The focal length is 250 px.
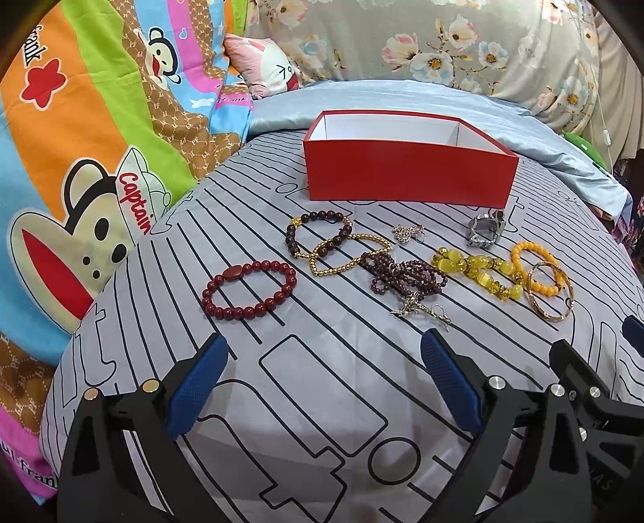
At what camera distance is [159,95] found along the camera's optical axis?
0.982ft

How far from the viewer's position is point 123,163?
8.20 inches

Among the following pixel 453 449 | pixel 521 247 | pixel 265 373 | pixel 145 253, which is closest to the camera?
pixel 453 449

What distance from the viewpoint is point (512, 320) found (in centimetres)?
13.2

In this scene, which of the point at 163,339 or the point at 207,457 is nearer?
the point at 207,457

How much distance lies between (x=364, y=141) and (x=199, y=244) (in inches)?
7.15

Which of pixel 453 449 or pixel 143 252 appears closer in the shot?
pixel 453 449

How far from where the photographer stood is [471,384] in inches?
2.58

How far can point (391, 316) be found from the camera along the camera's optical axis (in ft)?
0.49

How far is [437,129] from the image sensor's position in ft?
1.08

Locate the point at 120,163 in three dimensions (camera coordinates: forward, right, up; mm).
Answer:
(205, -239, 116)

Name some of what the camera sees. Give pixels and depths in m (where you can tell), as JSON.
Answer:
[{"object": "bed", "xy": [322, 386], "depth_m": 0.121}, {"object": "open red box", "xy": [406, 169], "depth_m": 0.216}, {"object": "cartoon monkey blanket", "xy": [80, 169]}, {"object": "dark bracelet", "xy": [318, 233]}, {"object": "silver charm", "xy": [415, 306], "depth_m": 0.150}, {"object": "red bracelet", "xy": [249, 290]}]

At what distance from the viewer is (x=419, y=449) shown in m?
0.09

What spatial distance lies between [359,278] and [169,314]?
0.15 meters

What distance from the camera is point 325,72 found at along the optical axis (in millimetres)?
976

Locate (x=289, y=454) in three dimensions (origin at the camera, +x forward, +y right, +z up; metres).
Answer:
(0.093, -0.016, -0.094)

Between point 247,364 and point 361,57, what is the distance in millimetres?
1304

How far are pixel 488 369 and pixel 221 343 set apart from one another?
0.491 feet
